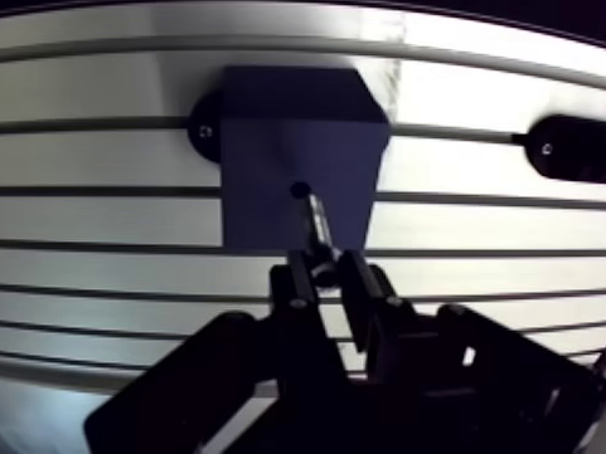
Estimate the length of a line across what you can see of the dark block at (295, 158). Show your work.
Real size ≈ 7.6 cm
Opposite edges: (216, 156), (381, 161)
Size in pixels = √((381 − 216)² + (161 − 156)²) = 165 px
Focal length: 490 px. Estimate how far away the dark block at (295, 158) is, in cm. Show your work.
Depth = focal length × real size ÷ size in pixels = 490 × 7.6 ÷ 165 = 22.6 cm
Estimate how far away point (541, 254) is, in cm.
34.2
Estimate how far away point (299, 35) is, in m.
0.25
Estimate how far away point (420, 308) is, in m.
0.38
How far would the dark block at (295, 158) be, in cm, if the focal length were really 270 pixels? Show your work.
Depth = focal length × real size ÷ size in pixels = 270 × 7.6 ÷ 165 = 12.4 cm
